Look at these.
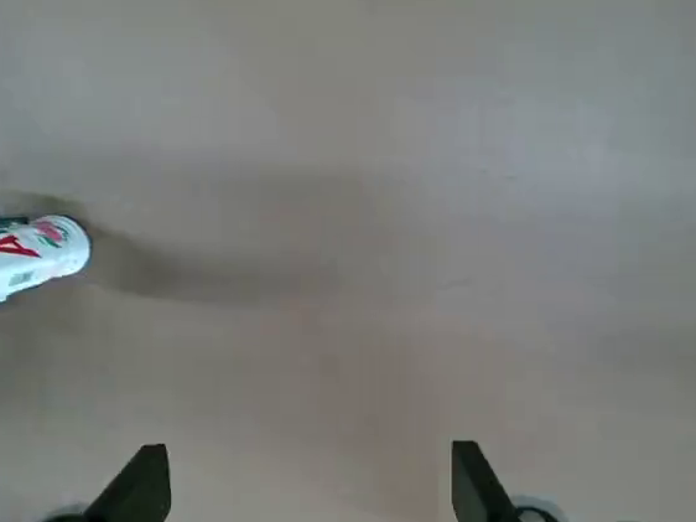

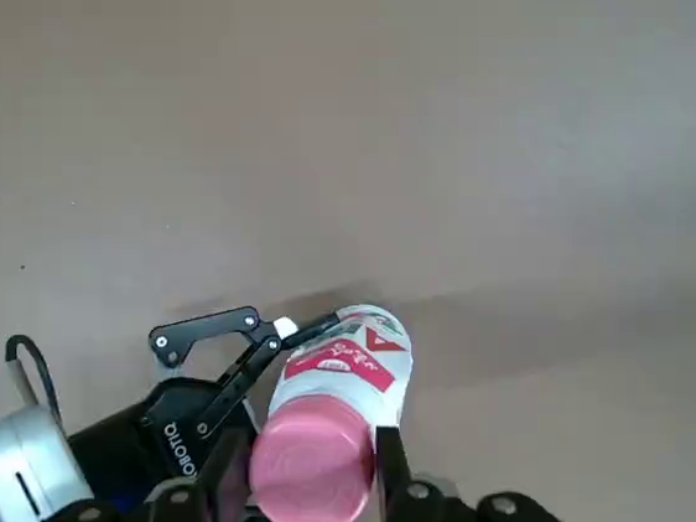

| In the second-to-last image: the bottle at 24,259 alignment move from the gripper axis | 27.2 centimetres to the left, then 3.9 centimetres up. |
